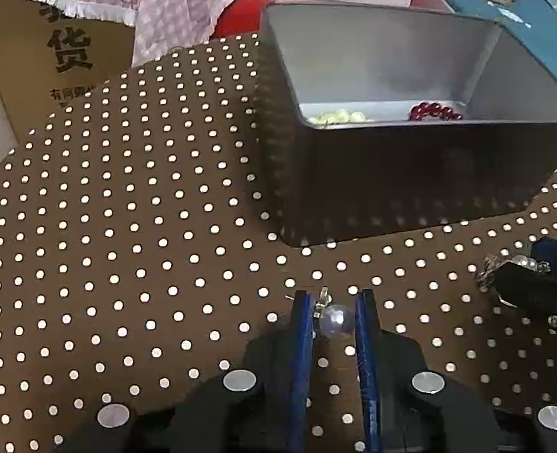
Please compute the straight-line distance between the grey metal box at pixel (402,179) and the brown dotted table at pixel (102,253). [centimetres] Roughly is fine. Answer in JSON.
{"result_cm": 13}
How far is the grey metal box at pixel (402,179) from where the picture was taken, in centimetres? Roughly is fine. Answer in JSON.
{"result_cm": 16}
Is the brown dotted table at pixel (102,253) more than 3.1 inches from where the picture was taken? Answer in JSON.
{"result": true}
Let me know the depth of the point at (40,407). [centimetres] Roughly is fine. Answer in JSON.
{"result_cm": 13}
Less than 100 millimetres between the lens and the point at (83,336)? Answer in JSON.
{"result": false}
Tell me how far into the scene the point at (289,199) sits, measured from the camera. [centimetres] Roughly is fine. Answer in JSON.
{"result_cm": 16}
